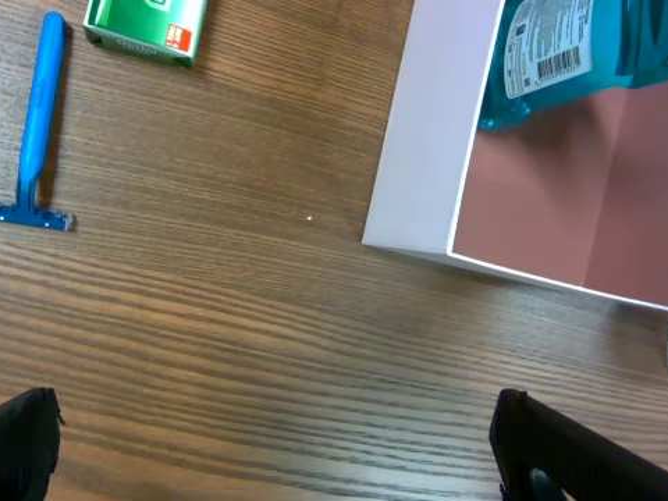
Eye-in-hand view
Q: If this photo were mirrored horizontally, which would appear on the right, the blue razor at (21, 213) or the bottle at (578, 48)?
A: The blue razor
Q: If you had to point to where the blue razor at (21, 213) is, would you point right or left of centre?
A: Left
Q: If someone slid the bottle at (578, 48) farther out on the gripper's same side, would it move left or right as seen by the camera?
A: Right
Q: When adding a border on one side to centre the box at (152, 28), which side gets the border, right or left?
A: Left
